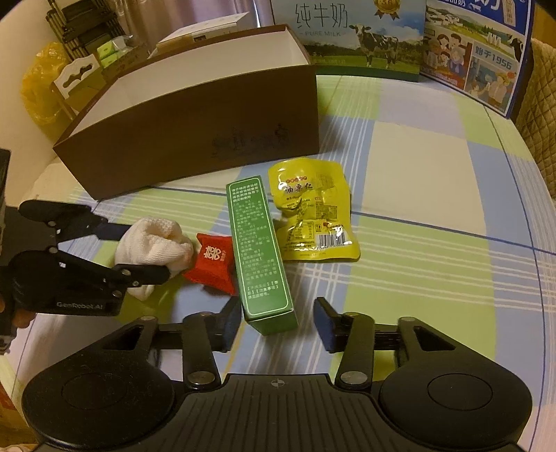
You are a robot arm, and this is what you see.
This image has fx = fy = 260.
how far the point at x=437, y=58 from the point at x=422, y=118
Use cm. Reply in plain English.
Somewhere around 20.0 cm.
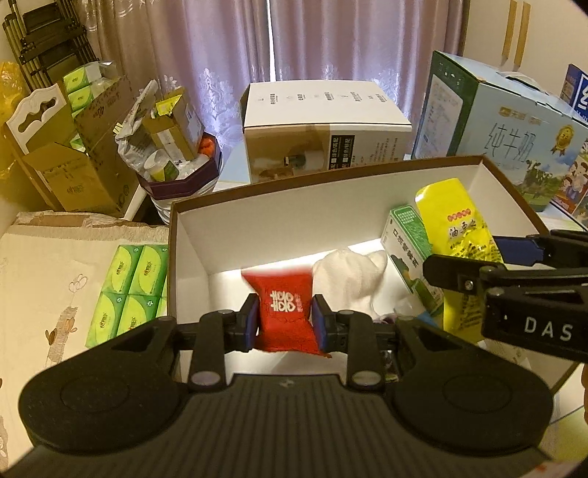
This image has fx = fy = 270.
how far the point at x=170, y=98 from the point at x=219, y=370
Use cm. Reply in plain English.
Somewhere around 89.2 cm.
